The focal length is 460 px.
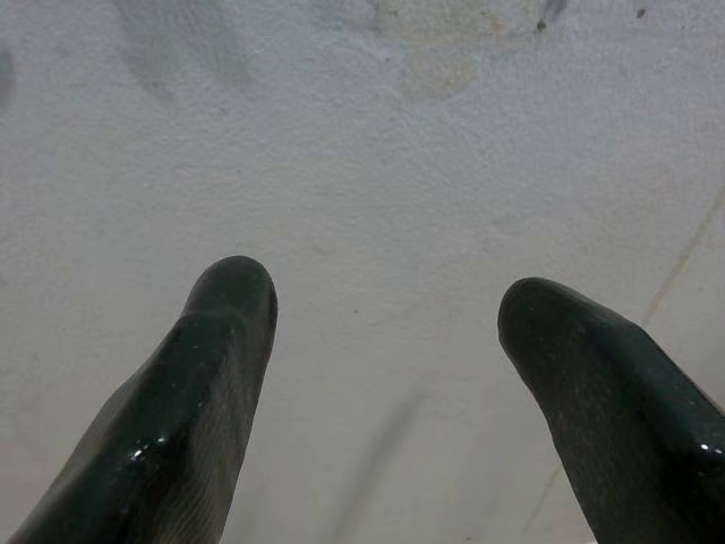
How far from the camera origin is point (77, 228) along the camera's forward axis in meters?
0.234

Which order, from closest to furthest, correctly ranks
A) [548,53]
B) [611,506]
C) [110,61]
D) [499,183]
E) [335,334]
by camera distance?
1. [611,506]
2. [110,61]
3. [548,53]
4. [499,183]
5. [335,334]

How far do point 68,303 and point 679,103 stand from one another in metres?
0.359

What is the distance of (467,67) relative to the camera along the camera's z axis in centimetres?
21.9

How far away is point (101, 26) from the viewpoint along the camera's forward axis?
182 mm

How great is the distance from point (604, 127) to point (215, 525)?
0.267 m

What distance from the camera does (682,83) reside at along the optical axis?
0.245 meters

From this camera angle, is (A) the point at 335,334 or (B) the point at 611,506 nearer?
(B) the point at 611,506

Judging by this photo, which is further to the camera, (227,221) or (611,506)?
(227,221)

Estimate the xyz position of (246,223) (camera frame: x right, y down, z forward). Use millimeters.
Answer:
(-65, -26, 249)

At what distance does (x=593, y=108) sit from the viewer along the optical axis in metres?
0.245

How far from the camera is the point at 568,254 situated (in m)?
0.308

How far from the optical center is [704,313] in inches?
15.02

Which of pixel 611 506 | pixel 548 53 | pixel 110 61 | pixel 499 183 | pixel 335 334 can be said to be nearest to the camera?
pixel 611 506

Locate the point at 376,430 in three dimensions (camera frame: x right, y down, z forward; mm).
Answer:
(9, 136, 398)

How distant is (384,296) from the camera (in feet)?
0.991

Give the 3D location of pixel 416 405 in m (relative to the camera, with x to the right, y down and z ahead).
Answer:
(0.042, 0.111, 0.385)

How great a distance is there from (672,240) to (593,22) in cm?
17.6

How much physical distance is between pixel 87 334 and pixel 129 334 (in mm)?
23

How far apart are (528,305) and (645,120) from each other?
218 mm

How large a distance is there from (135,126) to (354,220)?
0.117m

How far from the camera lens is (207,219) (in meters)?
0.243

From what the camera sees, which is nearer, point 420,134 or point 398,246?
point 420,134
